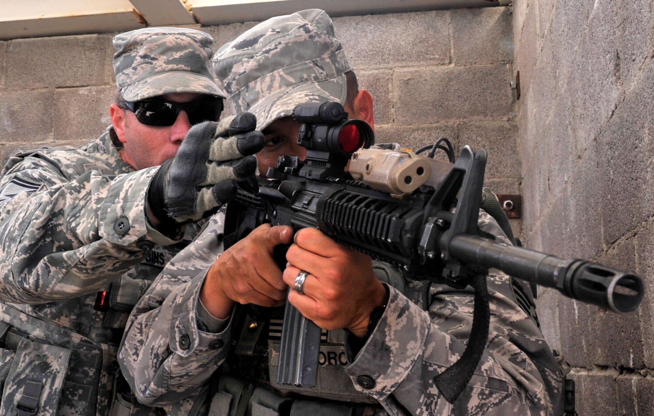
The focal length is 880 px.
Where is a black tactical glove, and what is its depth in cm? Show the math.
Location: (205, 170)
Edge pixels: (157, 217), (255, 120)
Size in the image = √((255 − 157)² + (217 − 120)²) = 138 px
Physical size ≈ 16.1 cm
Distance = focal length × physical size / size in the image = 880 × 16.1 / 138 = 102.7 cm
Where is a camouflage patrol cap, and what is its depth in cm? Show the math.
Location: (282, 66)
Edge pixels: (222, 84), (341, 47)
Size in the image = √((341 − 222)² + (84 − 47)²) = 125 px
Physical size ≈ 19.3 cm
Distance = focal length × physical size / size in the image = 880 × 19.3 / 125 = 135.9 cm
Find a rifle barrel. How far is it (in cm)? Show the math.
Location: (555, 272)
Edge pixels: (450, 243), (641, 297)
Size in the image = √((641 − 450)² + (297 − 243)²) = 198 px
Physical size ≈ 16.5 cm
Distance = focal length × physical size / size in the image = 880 × 16.5 / 198 = 73.3 cm
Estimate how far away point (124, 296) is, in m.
1.460
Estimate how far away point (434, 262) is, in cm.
87.3
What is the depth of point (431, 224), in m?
0.862
